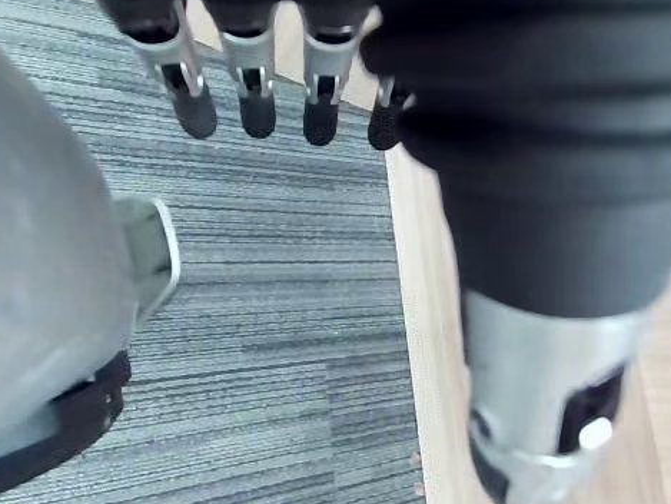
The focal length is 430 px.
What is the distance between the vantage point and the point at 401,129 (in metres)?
0.06

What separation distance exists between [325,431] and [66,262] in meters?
0.46

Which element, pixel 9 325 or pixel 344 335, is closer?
pixel 9 325

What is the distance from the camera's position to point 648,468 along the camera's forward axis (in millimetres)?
597

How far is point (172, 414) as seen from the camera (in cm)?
41.4

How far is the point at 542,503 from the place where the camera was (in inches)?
2.91

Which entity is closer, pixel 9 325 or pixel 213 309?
pixel 9 325

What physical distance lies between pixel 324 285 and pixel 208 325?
0.14 meters

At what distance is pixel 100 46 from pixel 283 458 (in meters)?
0.47

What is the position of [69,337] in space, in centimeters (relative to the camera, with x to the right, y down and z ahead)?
(-4.3, 1.4, 6.9)

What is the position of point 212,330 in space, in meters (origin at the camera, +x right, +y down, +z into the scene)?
(-0.127, 0.080, 0.444)

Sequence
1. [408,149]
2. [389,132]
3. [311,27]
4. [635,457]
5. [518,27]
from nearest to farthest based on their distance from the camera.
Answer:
[518,27], [408,149], [311,27], [389,132], [635,457]

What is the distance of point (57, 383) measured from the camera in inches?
2.81

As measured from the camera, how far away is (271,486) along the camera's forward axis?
446 mm

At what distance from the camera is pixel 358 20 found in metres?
0.10

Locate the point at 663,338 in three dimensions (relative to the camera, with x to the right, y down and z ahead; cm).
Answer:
(42.3, 11.1, 58.8)

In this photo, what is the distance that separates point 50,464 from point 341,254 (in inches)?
17.21

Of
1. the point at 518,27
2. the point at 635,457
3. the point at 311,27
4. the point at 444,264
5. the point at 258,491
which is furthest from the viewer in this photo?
the point at 635,457

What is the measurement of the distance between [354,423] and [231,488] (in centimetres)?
14.7

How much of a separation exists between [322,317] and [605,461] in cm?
39.8

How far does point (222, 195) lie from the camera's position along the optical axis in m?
0.47

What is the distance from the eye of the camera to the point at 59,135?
6.5 centimetres
